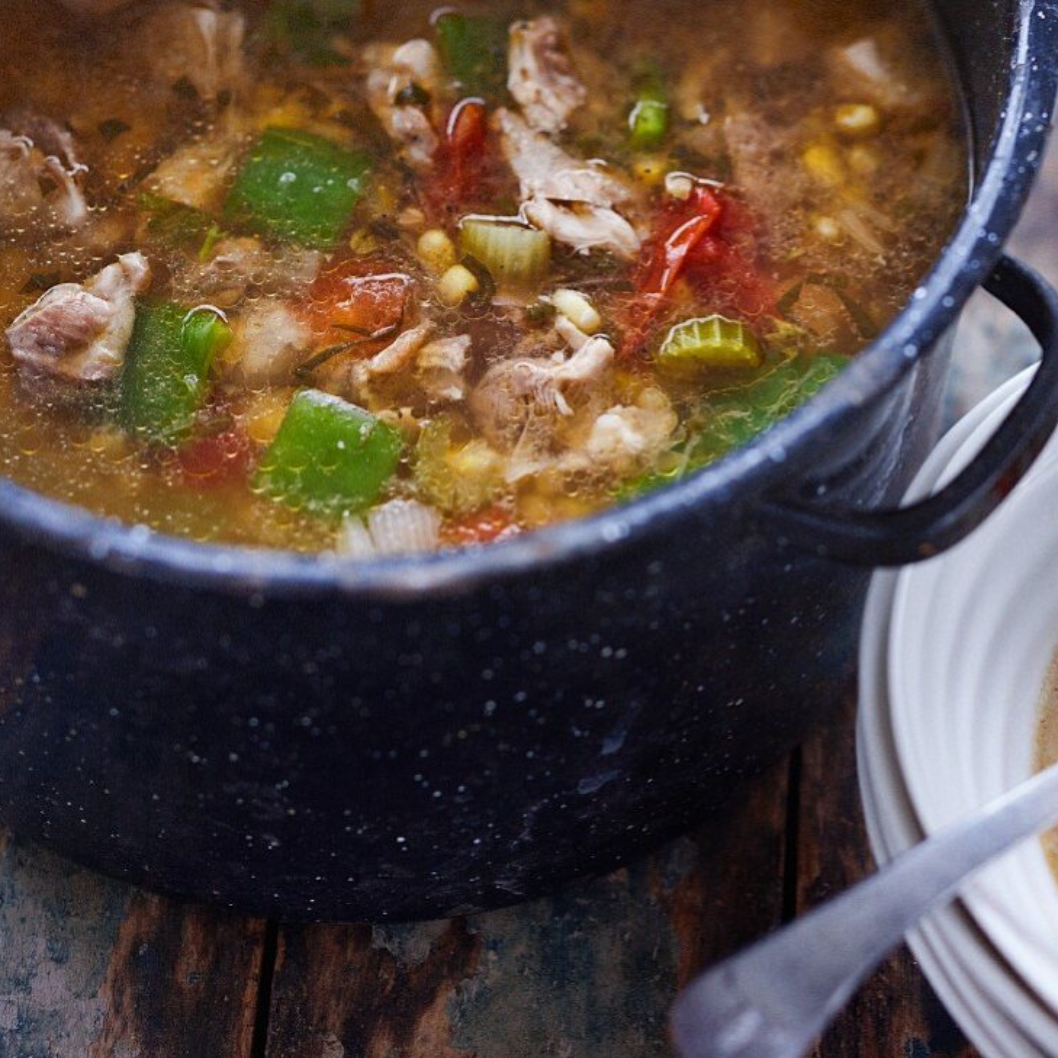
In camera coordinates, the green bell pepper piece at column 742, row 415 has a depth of 50 cm.
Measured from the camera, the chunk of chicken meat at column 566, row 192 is 53 cm away.
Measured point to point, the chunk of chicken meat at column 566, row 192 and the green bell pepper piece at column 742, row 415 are 7 cm apart.
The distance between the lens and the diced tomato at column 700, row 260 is 52 cm.
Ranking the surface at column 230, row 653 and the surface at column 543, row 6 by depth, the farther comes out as the surface at column 543, row 6.
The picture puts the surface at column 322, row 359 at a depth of 50 cm.
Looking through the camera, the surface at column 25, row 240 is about 52 cm away.
